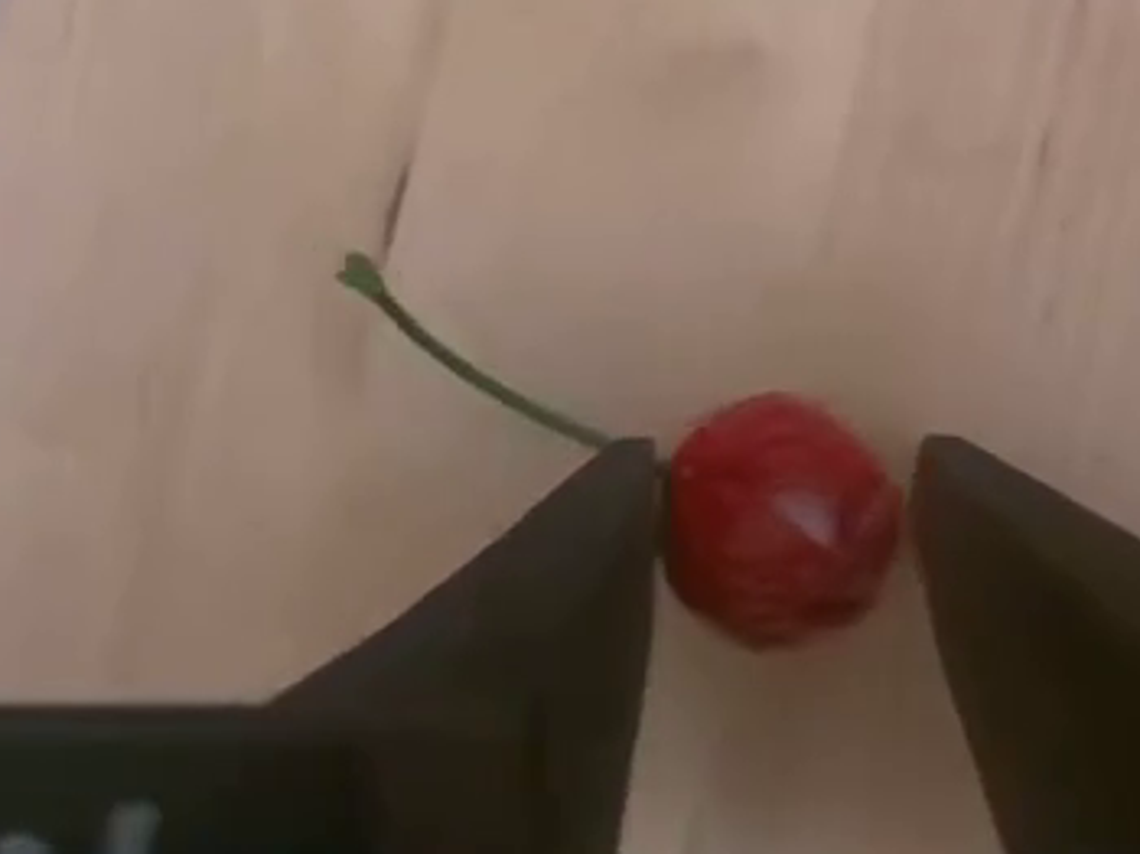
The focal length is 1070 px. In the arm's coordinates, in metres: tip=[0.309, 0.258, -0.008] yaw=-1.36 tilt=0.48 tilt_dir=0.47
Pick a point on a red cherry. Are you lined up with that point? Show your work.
Red cherry: pixel (783, 523)
Spot straight below the gripper: (807, 470)
Error right in the picture: about -0.002 m
Error up in the picture: about -0.004 m
Picture right, in the arm's axes = (cos(yaw), sin(yaw)) = (cos(-1.36), sin(-1.36)) = (0.209, -0.978)
Picture up, in the arm's axes = (-sin(yaw), cos(yaw)) = (0.978, 0.209)
Move = error right * picture right + error up * picture up = -0.002 * (0.209, -0.978) + (-0.004) * (0.978, 0.209) = (-0.004, 0.001) m
Target = tip + move = (0.309, 0.258) + (-0.004, 0.001) = (0.305, 0.259) m
Length of the move = sqrt((-0.004)^2 + 0.001^2) = 0.004 m
Lined up (within 0.02 m)? 0.004 < 0.02, so yes
